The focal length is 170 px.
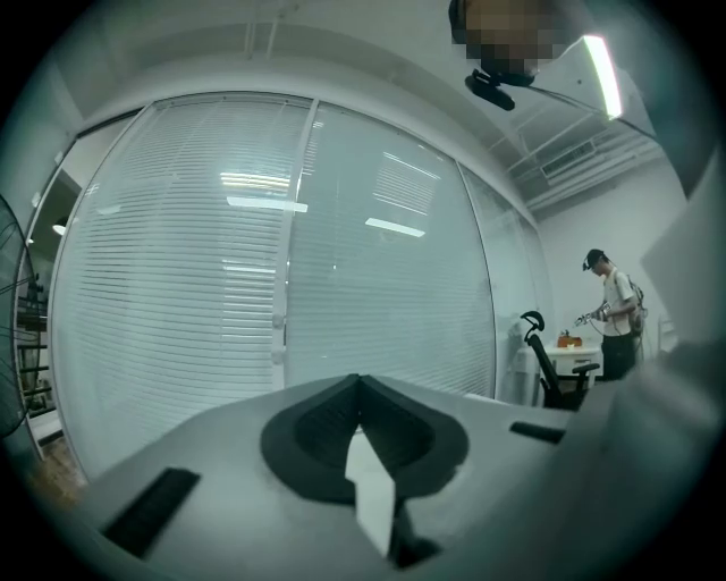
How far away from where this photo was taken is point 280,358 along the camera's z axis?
0.414 meters

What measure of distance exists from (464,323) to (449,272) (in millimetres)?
249

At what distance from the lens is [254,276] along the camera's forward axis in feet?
1.377

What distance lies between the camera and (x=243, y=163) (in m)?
0.432

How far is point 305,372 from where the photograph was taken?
0.434 m

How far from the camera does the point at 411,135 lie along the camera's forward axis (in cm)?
83.2

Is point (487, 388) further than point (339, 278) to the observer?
Yes

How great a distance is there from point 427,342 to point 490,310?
537 mm

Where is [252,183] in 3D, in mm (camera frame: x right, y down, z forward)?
(-358, -346, 441)

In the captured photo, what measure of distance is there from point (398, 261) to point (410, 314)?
199 mm

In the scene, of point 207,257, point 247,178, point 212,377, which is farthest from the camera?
point 247,178

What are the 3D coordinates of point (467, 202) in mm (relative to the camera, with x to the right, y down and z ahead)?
(671, -566, 931)

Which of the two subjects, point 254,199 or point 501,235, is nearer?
point 254,199

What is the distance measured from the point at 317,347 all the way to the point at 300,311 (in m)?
0.113

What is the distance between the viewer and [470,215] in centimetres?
90.9

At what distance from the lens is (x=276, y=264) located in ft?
1.462

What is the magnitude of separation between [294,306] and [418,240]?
535 millimetres

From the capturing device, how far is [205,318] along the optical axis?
35.2 cm

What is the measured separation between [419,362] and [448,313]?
249 mm

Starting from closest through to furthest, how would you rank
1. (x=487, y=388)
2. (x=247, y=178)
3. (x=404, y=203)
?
1. (x=247, y=178)
2. (x=404, y=203)
3. (x=487, y=388)

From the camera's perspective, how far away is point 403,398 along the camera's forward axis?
75 mm

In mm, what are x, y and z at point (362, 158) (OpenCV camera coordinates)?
(-5, -572, 632)

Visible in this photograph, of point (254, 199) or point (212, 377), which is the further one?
point (254, 199)
